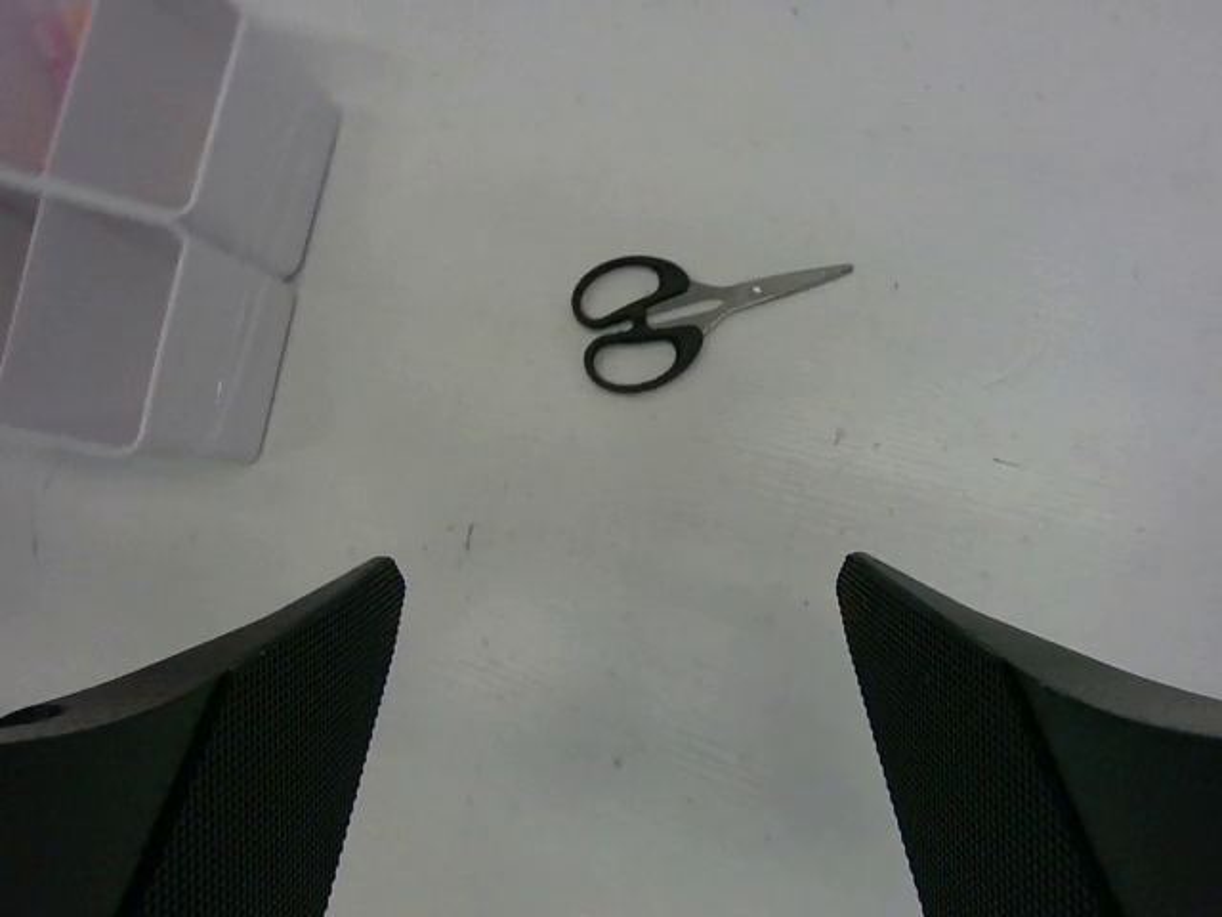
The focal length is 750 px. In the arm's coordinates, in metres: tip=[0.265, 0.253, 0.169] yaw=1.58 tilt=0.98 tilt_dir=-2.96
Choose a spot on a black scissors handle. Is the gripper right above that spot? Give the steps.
Black scissors handle: at (684, 339)
Where the gripper would land: (721, 545)
Offset right in the picture: about -0.014 m
Offset up in the picture: about 0.085 m
Picture right, in the arm's axes = (cos(yaw), sin(yaw)) = (cos(1.58), sin(1.58)) = (-0.009, 1.000)
Picture up, in the arm's axes = (-sin(yaw), cos(yaw)) = (-1.000, -0.009)
Move = offset right * picture right + offset up * picture up = -0.014 * (-0.009, 1.000) + 0.085 * (-1.000, -0.009) = (-0.085, -0.015) m
New position = tip + move = (0.265, 0.253) + (-0.085, -0.015) = (0.180, 0.238) m
Distance to move = sqrt((-0.085)^2 + (-0.015)^2) = 0.086 m
Lined up (within 0.02 m)? 0.086 >= 0.02, so no
